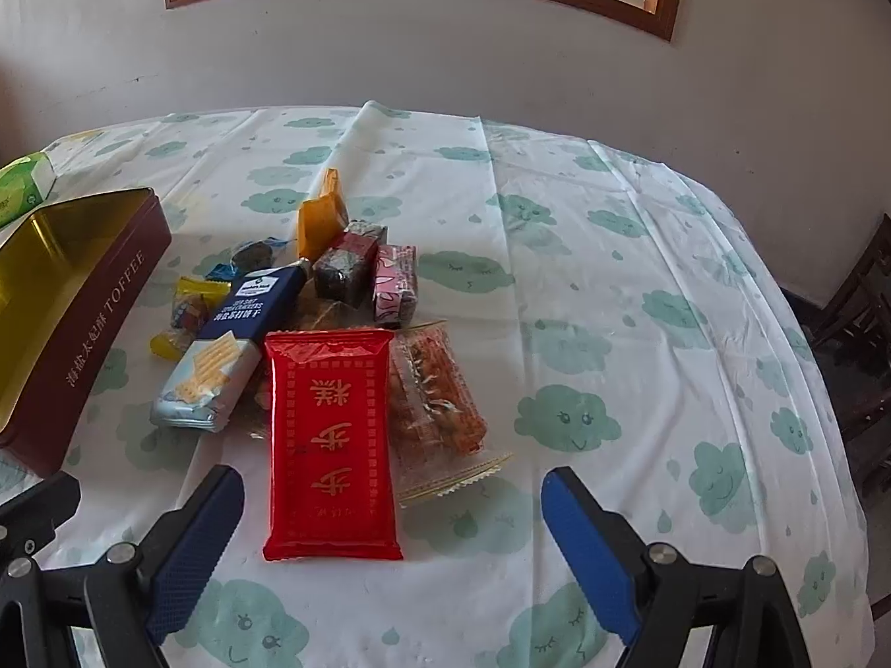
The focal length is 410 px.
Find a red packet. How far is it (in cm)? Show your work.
Position in the image: (330, 476)
Endpoints: (271, 445), (387, 444)
Apparent size = √((387 − 271)² + (445 − 444)²) = 116 px
True size ≈ 5.1 cm
Distance = focal length × true size ÷ apparent size = 410 × 5.1 ÷ 116 = 18.0 cm
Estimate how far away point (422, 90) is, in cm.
100.2
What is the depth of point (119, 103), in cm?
107.2
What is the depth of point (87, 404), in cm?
20.8
